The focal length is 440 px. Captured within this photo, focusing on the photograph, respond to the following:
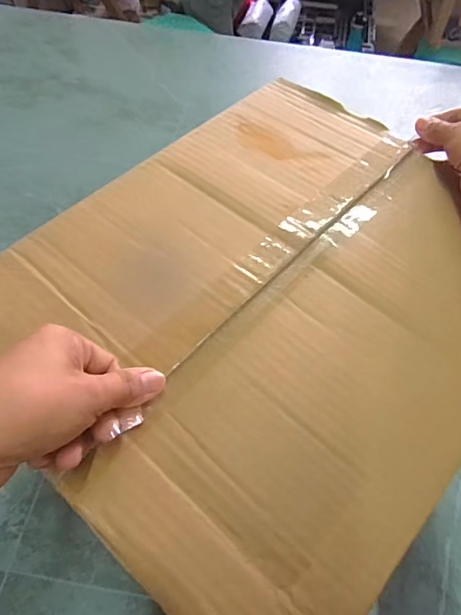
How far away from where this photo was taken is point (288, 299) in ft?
1.030

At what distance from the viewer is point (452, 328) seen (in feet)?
0.998

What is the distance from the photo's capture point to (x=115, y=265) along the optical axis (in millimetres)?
331

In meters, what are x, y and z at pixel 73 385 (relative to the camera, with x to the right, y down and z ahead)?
(-0.075, 0.038, 0.211)

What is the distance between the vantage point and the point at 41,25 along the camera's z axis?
3.933 feet

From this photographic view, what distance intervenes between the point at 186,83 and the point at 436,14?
1.225 meters

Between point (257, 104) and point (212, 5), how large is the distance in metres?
1.729

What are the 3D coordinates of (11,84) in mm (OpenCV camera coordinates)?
(-487, -494, 1022)

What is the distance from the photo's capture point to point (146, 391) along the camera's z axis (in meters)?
0.256

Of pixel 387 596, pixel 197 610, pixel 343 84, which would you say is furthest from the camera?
pixel 343 84

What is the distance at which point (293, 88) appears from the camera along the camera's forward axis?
46.2 cm

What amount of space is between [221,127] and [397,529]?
1.210 ft

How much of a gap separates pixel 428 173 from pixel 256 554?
0.340 metres

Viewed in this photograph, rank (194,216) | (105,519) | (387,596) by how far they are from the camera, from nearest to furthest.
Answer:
(105,519)
(194,216)
(387,596)

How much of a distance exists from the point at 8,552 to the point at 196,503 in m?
0.388

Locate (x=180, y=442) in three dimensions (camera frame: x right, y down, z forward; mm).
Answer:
(-30, 83, 261)

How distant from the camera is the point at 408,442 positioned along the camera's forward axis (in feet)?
0.848

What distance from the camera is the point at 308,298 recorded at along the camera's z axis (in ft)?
1.036

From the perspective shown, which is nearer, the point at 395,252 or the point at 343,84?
the point at 395,252

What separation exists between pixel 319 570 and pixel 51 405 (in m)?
0.163

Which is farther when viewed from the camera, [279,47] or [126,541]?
[279,47]

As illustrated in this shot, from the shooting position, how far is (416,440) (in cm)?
25.9
